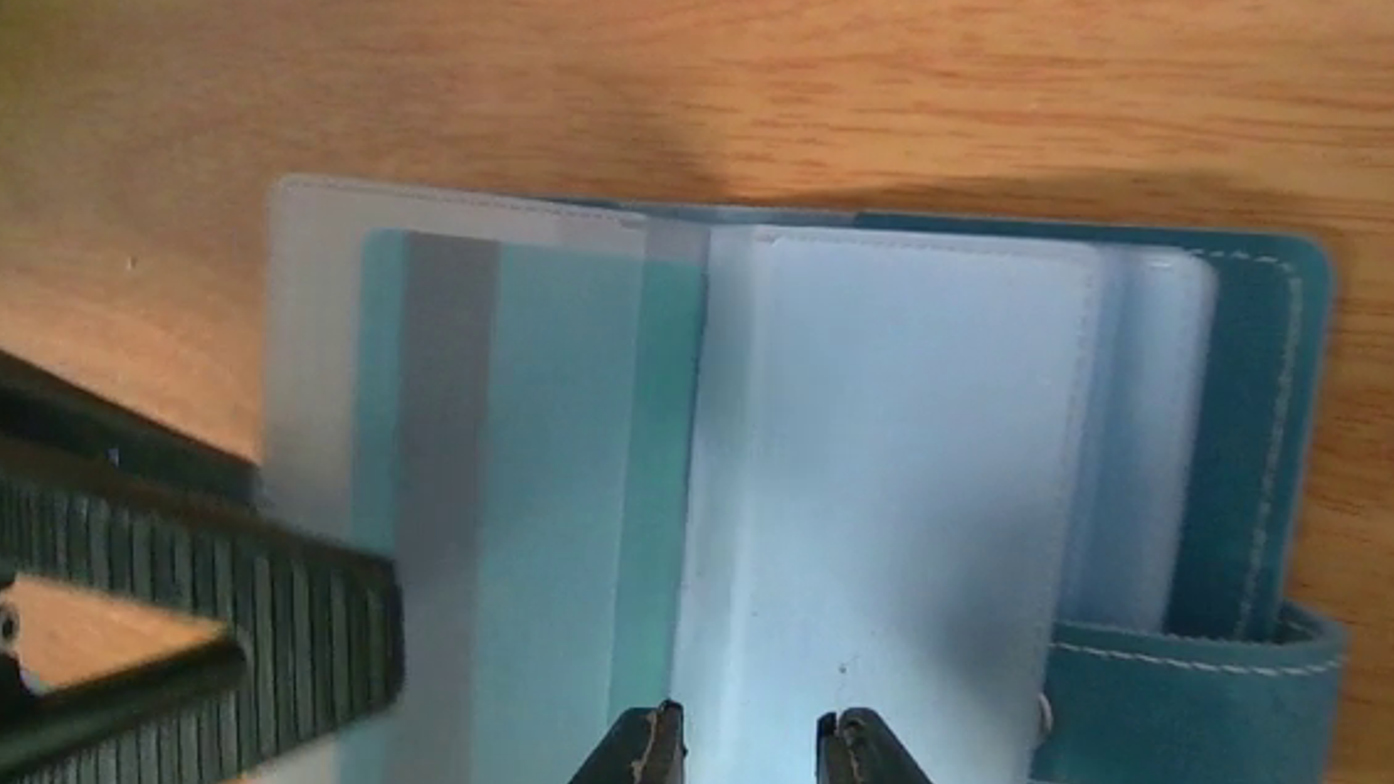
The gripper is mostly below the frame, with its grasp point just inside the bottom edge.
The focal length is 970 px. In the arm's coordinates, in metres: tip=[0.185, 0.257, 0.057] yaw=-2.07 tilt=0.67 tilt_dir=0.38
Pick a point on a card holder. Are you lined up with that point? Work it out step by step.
Card holder: pixel (1195, 548)
Where the gripper would land if lowered vertically: (868, 685)
Offset right in the image ≈ 0.036 m
Offset up in the image ≈ 0.018 m
Image right, in the arm's axes = (cos(yaw), sin(yaw)) = (cos(-2.07), sin(-2.07)) = (-0.479, -0.878)
Image up, in the arm's axes = (-sin(yaw), cos(yaw)) = (0.878, -0.479)
Move = offset right × image right + offset up × image up = 0.036 × (-0.479, -0.878) + 0.018 × (0.878, -0.479) = (-0.001, -0.040) m
New position = tip + move = (0.185, 0.257) + (-0.001, -0.040) = (0.184, 0.217) m
Length of the move = √((-0.001)² + (-0.040)²) = 0.040 m
Lined up (within 0.02 m)? 0.040 ≥ 0.02, so no
